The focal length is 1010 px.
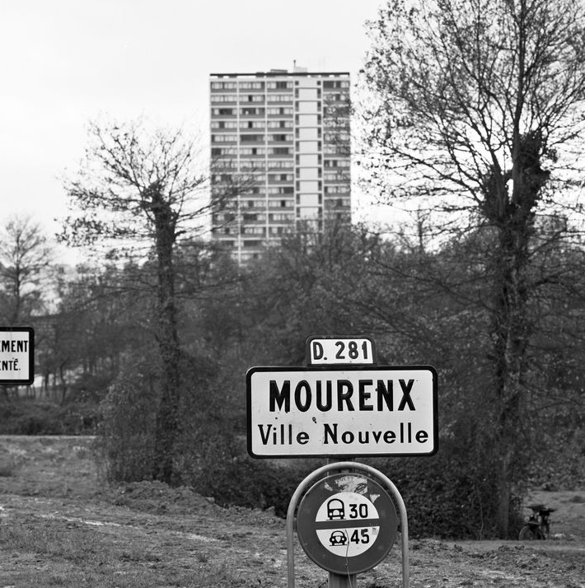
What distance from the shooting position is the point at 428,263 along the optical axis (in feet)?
72.2

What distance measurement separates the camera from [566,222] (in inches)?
848

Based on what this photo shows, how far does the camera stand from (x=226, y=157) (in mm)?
30665

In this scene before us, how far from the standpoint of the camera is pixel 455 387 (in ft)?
70.5

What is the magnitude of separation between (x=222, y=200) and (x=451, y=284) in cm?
845

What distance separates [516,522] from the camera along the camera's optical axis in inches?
888

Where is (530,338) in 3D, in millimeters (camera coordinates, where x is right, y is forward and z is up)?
(5071, 21503, -958)

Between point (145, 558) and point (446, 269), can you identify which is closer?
point (145, 558)

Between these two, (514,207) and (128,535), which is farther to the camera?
(514,207)

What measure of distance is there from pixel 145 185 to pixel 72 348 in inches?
1394

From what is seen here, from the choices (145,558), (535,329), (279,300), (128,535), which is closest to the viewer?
(145,558)

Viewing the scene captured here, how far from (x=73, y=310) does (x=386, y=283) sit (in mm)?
10761

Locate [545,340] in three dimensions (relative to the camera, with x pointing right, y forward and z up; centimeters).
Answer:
(546, 2172, -100)

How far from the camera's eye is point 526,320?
20.9 m

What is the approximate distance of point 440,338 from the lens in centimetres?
2144

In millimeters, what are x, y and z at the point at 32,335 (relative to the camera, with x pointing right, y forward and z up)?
(-2781, 10774, -445)

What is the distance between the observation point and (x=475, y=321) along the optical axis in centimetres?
2161

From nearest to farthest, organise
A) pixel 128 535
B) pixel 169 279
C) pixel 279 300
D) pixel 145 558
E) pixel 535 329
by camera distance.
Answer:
pixel 145 558 < pixel 128 535 < pixel 535 329 < pixel 169 279 < pixel 279 300

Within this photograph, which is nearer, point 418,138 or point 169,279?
point 418,138

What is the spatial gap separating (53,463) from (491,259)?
60.2 feet

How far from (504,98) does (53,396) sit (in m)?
50.4

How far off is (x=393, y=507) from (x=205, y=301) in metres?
25.2

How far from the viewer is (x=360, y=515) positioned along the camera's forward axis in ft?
14.9
